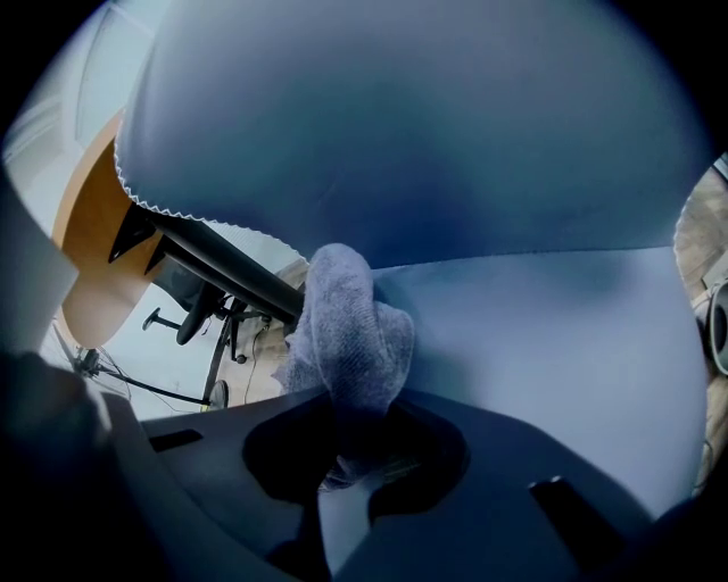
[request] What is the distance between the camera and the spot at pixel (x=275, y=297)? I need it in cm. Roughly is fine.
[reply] ~45 cm
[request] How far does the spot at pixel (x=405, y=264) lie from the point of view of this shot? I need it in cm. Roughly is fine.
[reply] ~14 cm
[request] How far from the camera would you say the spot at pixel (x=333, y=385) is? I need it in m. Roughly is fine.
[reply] ~0.08 m
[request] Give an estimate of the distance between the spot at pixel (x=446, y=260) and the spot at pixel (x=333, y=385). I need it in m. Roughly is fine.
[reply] ~0.12 m
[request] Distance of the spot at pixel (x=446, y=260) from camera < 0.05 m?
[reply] no
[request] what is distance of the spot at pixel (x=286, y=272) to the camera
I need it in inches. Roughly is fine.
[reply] ~51 in
